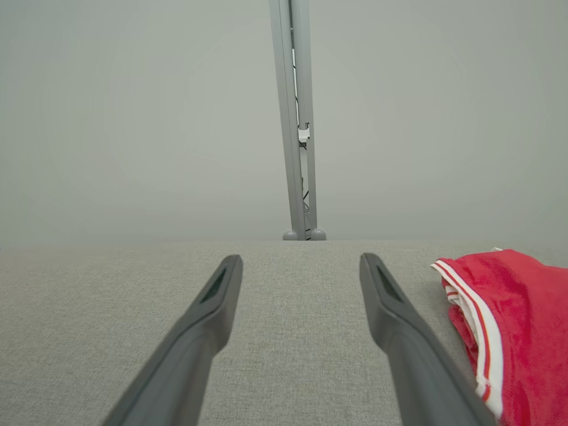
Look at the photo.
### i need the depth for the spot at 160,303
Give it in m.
0.33 metres

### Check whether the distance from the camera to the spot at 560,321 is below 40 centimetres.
Yes

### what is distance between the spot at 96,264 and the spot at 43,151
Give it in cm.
54 centimetres

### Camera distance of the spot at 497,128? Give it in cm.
61 centimetres

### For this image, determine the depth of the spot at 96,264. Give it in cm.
44 centimetres

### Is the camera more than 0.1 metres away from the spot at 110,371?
Yes

